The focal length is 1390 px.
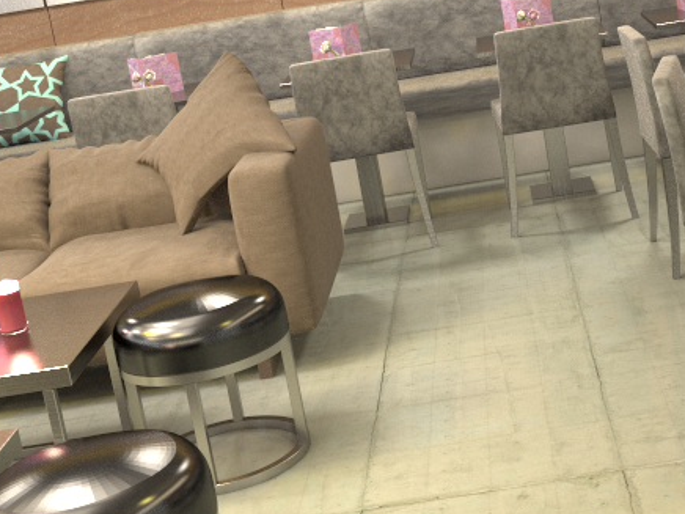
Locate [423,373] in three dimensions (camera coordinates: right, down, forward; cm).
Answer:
(23, 32, 391)

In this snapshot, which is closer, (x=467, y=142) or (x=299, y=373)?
(x=299, y=373)

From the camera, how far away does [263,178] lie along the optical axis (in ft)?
12.9

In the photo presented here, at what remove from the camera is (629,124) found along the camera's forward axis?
5.98 metres

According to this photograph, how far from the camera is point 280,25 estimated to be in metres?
6.29

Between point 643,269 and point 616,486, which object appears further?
point 643,269

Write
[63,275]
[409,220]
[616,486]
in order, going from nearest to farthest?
[616,486], [63,275], [409,220]

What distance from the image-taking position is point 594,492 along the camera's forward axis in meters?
3.00

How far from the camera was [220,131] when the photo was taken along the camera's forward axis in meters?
4.22

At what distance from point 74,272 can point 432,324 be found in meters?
1.07

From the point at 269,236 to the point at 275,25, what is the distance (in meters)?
2.52

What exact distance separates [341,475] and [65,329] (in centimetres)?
76

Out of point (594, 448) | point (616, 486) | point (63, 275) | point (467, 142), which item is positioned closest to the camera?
point (616, 486)

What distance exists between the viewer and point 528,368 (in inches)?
149

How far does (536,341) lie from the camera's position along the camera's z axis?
3977 millimetres

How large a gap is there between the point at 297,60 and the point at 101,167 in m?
2.00

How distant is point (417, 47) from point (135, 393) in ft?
10.2

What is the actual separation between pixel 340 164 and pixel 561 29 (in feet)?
5.14

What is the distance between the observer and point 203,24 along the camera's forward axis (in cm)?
634

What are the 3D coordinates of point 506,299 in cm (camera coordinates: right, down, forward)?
(52, 13, 441)

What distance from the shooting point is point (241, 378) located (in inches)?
165

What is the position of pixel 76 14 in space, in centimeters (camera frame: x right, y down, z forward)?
(-123, -113, 653)

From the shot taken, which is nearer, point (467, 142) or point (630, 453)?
point (630, 453)
